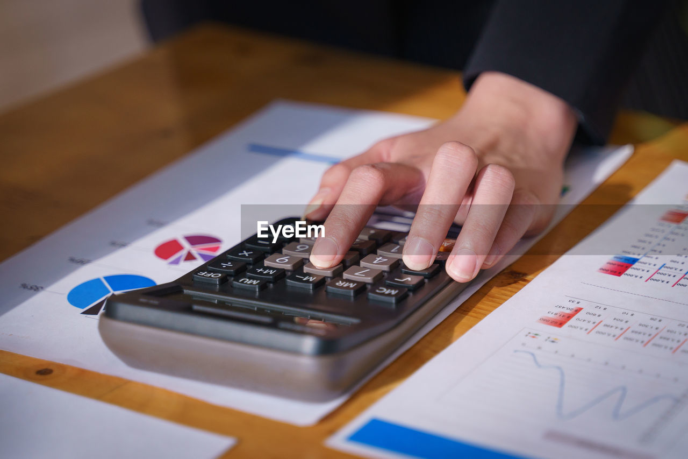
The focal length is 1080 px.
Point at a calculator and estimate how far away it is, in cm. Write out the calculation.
Position in the image: (280, 314)
Opposite edges: (104, 339), (464, 287)
Span in pixels = sqrt((464 - 104)^2 + (339 - 287)^2) = 364 px
Real span ≈ 14.0 cm
Distance from the camera = focal length * real span / span in pixels = 1080 * 14.0 / 364 = 41.5 cm
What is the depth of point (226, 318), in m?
0.40
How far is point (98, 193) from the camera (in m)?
0.58
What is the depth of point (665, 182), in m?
0.56
